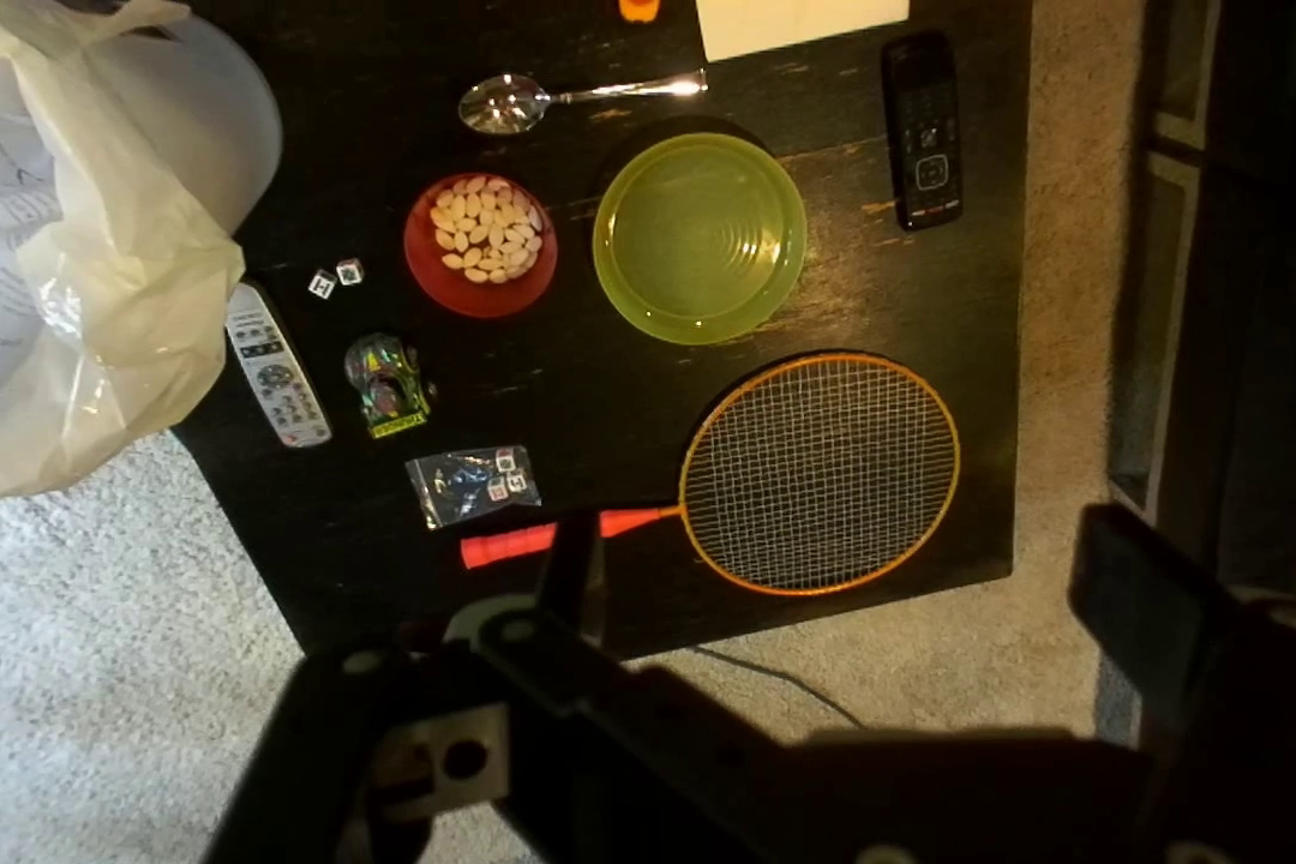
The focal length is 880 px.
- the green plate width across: 0.185 m
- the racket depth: 0.907 m
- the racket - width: 0.299 m
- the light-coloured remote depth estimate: 0.789 m
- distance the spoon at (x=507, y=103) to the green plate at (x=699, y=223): 0.188 m
